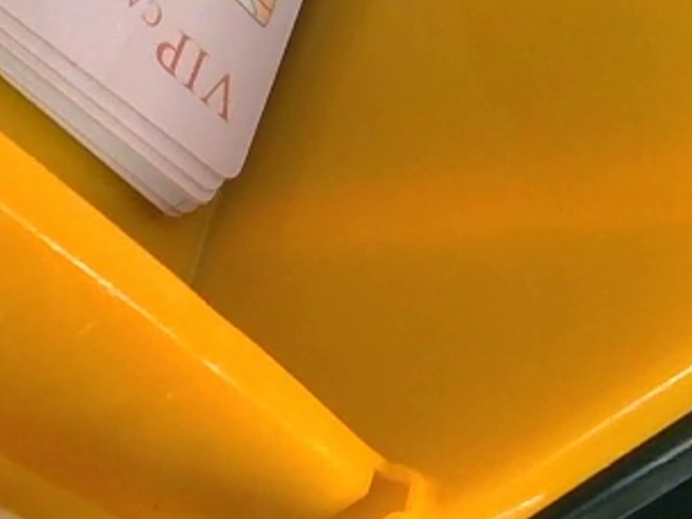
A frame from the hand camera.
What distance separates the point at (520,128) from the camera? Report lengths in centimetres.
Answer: Estimated at 12 centimetres.
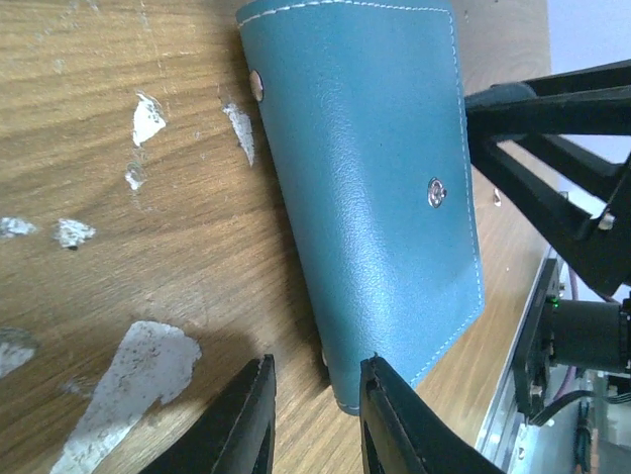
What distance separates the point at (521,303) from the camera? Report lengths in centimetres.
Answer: Estimated at 34 centimetres.
